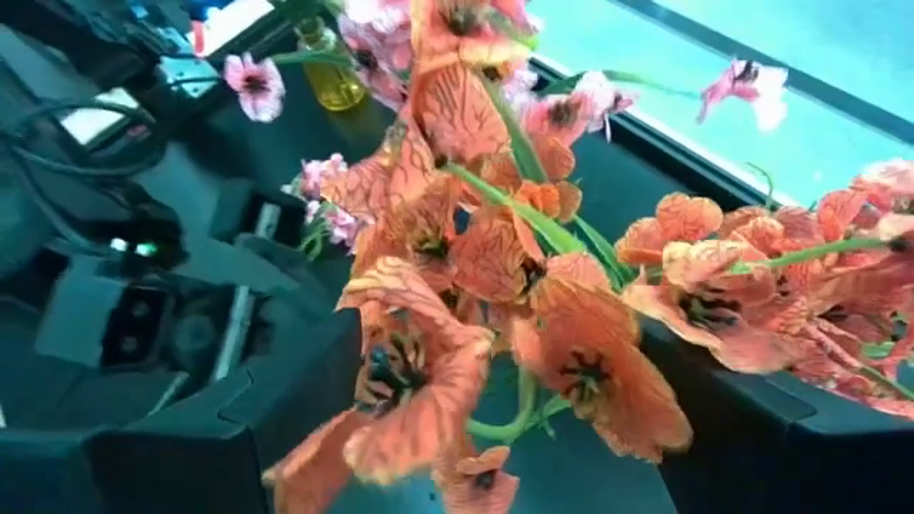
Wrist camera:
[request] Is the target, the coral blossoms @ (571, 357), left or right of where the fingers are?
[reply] right
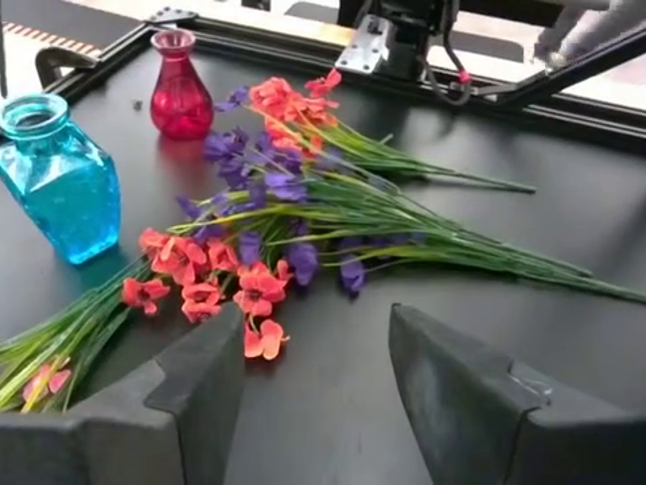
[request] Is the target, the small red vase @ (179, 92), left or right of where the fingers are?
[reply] left
